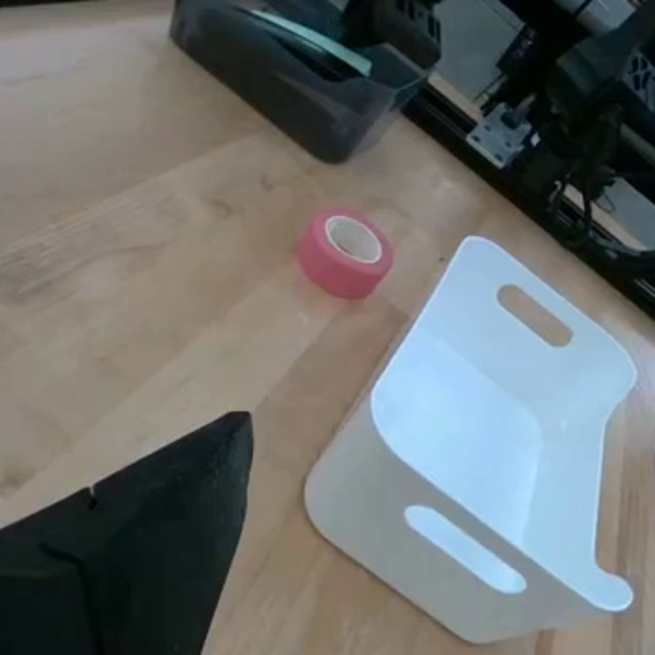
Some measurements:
How broad is the red tape roll? No need to be exact. Answer: 57 millimetres
